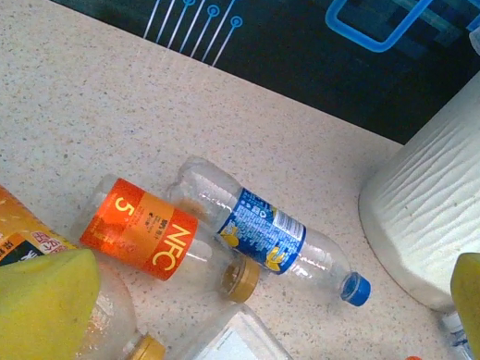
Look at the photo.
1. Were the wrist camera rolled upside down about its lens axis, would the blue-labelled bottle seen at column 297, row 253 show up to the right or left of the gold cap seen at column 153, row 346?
left
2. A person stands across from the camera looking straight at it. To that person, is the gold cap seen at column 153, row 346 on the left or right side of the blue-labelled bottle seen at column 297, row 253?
right
